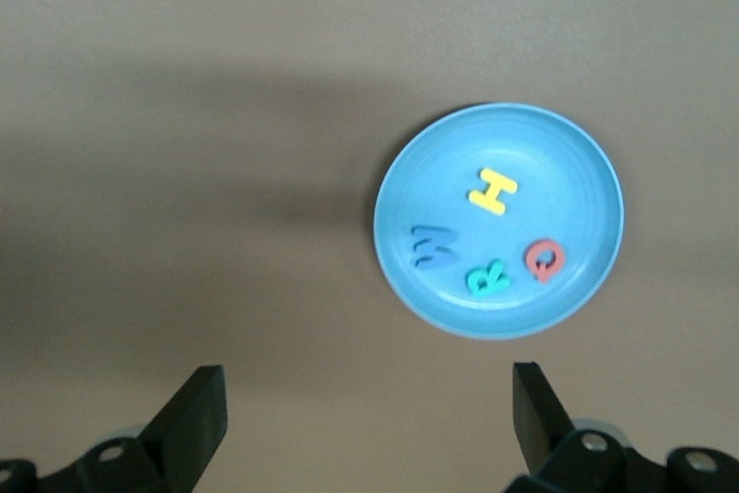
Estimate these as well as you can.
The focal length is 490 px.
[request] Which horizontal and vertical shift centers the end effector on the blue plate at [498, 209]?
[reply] Right by 9.2 centimetres, up by 1.8 centimetres
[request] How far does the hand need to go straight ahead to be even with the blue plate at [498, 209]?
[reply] 23.8 centimetres
